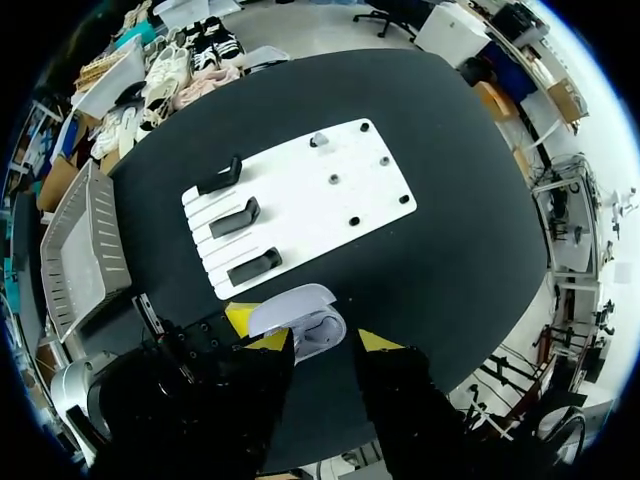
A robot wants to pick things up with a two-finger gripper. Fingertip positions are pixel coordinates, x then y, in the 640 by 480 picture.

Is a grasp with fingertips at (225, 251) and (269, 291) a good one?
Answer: Yes

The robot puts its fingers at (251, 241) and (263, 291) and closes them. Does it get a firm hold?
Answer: Yes

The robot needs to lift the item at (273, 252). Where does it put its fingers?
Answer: [[249, 250], [265, 282]]

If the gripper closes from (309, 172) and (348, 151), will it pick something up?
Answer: No

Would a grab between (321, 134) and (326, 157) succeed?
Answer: Yes

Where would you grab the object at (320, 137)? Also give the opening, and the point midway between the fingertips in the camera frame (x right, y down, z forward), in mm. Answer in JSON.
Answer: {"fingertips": [[304, 150], [332, 142]], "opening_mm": 39, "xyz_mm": [-7, -138, 254]}

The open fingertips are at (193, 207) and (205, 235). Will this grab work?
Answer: No

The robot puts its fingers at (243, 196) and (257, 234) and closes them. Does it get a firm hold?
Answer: Yes

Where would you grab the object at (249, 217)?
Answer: [[233, 208], [246, 237]]

